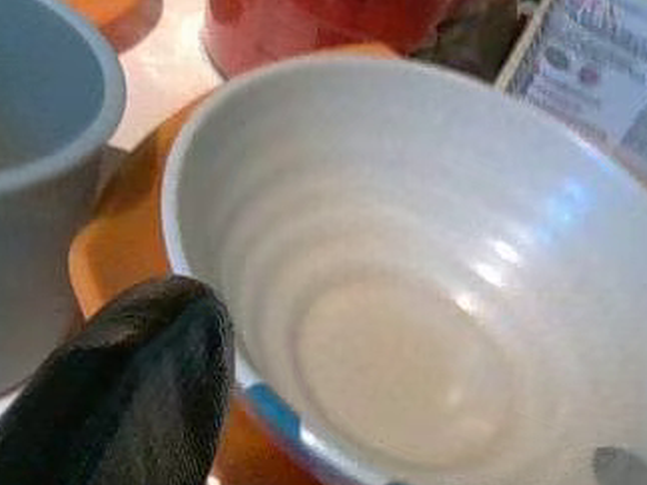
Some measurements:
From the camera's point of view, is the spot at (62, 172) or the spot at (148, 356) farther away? spot at (62, 172)
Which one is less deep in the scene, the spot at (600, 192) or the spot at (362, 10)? spot at (600, 192)
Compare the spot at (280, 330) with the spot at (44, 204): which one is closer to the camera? spot at (44, 204)
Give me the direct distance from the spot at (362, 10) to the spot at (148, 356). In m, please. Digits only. 0.224
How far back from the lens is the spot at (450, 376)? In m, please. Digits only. 0.225
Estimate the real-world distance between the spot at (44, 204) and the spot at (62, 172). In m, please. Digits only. 0.008
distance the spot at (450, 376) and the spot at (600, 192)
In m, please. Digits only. 0.075
